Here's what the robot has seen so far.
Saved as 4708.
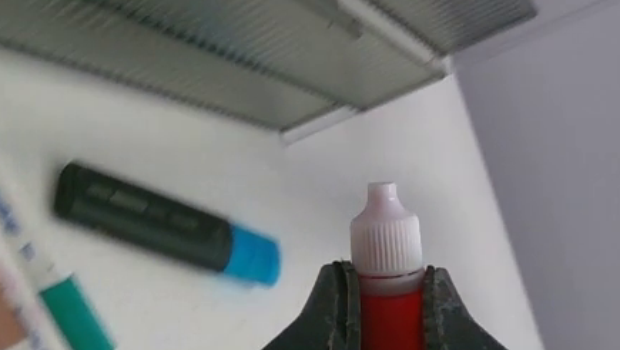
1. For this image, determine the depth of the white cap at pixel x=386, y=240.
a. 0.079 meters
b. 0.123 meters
b
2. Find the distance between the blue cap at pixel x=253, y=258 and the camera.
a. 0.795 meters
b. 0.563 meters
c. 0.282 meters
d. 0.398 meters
c
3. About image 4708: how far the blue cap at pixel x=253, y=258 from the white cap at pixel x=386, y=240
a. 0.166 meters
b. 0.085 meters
a
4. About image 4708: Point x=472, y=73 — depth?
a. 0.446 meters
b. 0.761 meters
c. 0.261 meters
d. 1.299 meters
b
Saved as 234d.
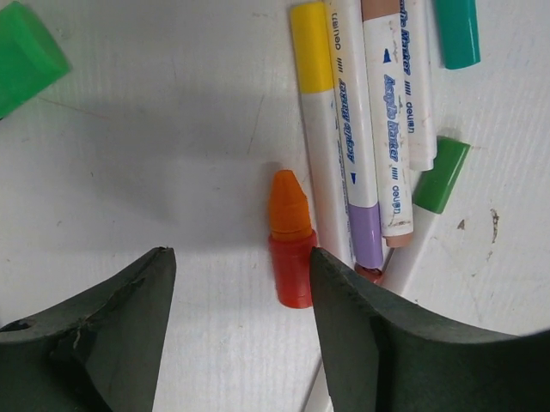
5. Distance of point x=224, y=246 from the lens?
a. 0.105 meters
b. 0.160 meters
b
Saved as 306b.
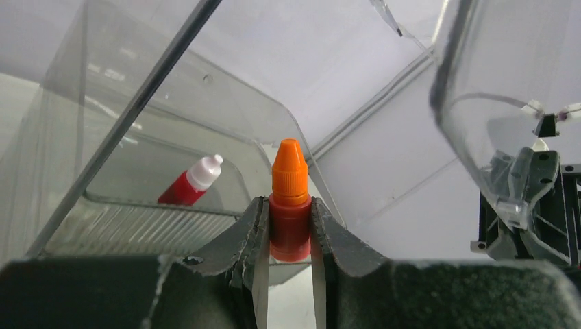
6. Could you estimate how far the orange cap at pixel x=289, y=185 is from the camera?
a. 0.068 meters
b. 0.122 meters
b
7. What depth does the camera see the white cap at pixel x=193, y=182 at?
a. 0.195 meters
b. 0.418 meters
a
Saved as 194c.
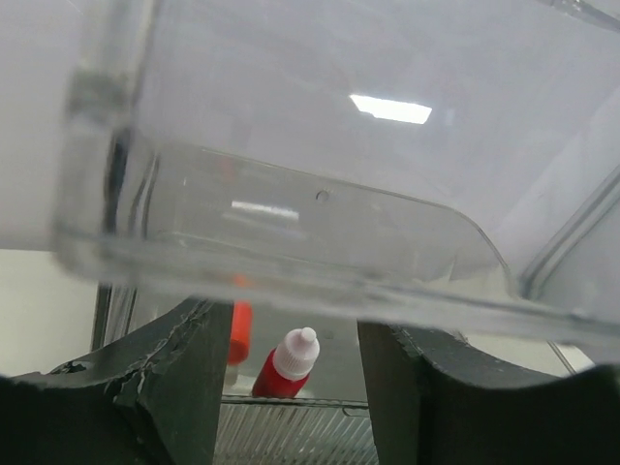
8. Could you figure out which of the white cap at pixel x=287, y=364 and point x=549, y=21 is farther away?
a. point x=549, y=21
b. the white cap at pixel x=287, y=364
a
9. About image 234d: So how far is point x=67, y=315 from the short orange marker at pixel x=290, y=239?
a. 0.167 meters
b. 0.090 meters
b
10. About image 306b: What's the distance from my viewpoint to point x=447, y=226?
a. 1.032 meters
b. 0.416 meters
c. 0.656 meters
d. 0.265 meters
c
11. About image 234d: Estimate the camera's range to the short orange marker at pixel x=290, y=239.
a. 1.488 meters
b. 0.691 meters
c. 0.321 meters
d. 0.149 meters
d
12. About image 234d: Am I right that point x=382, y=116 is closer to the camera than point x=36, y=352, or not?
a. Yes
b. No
b
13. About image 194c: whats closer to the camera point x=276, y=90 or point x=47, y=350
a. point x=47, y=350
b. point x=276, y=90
a
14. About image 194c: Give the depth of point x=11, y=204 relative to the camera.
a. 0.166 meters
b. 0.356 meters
b
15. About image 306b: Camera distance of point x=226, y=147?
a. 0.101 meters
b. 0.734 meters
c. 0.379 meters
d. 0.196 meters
c
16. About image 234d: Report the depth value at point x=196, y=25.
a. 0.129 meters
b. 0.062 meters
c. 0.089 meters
a
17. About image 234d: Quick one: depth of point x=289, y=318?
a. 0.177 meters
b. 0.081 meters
a
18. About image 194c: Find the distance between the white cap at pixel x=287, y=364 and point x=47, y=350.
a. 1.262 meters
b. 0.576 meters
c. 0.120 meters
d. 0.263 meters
d
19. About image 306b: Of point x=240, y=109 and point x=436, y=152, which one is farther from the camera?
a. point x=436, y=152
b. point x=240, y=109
a
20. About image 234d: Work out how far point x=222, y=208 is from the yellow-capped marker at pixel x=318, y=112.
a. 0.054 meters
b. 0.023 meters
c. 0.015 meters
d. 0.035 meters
a
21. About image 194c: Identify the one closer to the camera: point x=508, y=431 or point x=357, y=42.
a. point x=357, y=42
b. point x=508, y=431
b
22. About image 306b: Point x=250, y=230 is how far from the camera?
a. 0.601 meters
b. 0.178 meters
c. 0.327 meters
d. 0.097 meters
d
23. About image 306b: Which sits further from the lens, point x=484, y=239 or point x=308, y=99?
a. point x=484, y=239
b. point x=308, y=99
b
